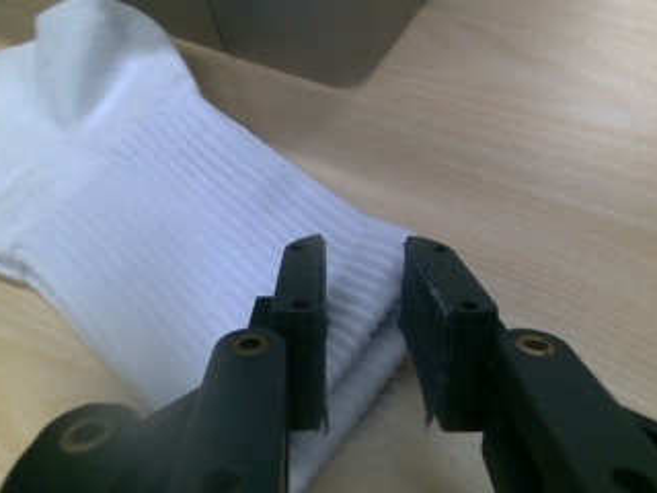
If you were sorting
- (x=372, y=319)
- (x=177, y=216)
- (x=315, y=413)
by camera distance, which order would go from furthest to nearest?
(x=177, y=216), (x=372, y=319), (x=315, y=413)

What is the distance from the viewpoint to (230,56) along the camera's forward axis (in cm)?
17.2

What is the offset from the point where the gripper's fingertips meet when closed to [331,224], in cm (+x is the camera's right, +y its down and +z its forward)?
(-0.7, -1.2, 0.2)

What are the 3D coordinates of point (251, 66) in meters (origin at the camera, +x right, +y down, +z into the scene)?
(-0.029, -0.068, 0.169)

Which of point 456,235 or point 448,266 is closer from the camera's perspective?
point 448,266

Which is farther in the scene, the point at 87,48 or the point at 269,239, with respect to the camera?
the point at 87,48

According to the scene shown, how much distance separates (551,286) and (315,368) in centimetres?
8.0

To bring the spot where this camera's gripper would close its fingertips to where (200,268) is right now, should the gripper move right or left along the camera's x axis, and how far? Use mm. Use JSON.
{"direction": "left", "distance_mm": 39}

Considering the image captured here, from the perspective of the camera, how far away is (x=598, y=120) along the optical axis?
149 millimetres

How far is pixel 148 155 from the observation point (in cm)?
13.3

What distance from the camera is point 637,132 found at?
0.14m

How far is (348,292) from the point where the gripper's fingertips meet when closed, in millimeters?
14

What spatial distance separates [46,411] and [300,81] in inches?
5.15

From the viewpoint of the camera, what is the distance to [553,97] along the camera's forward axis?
155 mm

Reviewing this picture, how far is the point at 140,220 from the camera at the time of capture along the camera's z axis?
0.12 metres

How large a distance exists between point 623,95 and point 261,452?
16.9 centimetres

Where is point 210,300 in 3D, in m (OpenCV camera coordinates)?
(-0.027, 0.012, 0.101)

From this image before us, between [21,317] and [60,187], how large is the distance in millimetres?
39

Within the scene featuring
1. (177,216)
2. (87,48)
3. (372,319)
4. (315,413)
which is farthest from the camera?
(87,48)

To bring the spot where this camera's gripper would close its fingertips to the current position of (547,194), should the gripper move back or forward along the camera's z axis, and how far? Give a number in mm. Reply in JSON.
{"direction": "forward", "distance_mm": 24}

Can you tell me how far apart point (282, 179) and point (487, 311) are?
2.80 inches

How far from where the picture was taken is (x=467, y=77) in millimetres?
162

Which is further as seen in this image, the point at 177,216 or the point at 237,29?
the point at 237,29

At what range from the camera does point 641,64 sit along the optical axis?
16.0cm

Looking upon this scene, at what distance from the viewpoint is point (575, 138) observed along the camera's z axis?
0.477ft

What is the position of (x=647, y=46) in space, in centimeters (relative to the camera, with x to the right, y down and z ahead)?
(11.8, -7.4, 16.4)

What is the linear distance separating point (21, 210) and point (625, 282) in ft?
0.55
